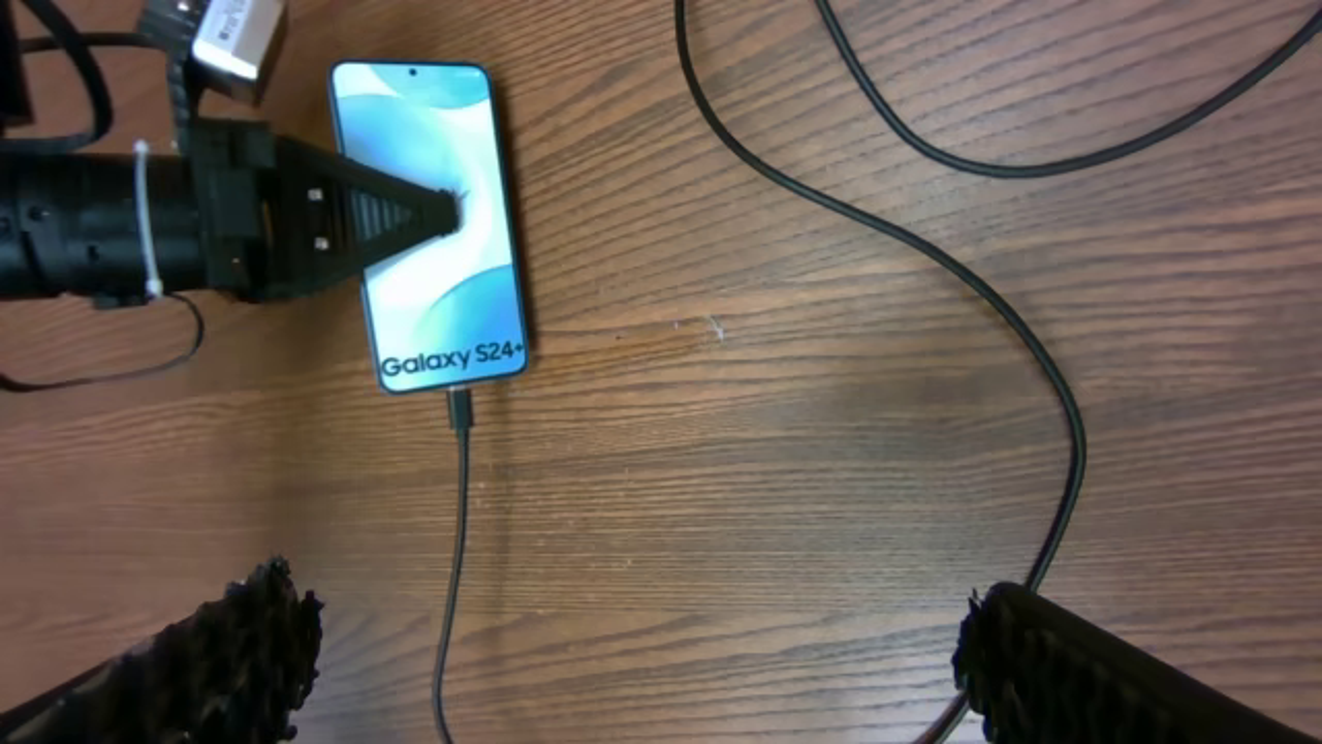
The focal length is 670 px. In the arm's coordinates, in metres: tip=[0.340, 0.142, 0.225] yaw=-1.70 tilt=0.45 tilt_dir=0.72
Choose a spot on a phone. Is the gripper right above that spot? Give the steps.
Phone: pixel (416, 106)
Spot straight below the gripper: (828, 380)
Gap right in the picture: about -0.197 m
Gap up in the picture: about 0.129 m
Picture right, in the arm's axes = (cos(yaw), sin(yaw)) = (cos(-1.70), sin(-1.70)) = (-0.129, -0.992)
Picture up, in the arm's axes = (-sin(yaw), cos(yaw)) = (0.992, -0.129)
Move = gap right * picture right + gap up * picture up = -0.197 * (-0.129, -0.992) + 0.129 * (0.992, -0.129) = (0.153, 0.179) m
Goal = tip + move = (0.340, 0.142) + (0.153, 0.179) = (0.493, 0.321) m
Length of the move = sqrt(0.153^2 + 0.179^2) = 0.235 m
Lined up (within 0.02 m)? 0.235 >= 0.02, so no
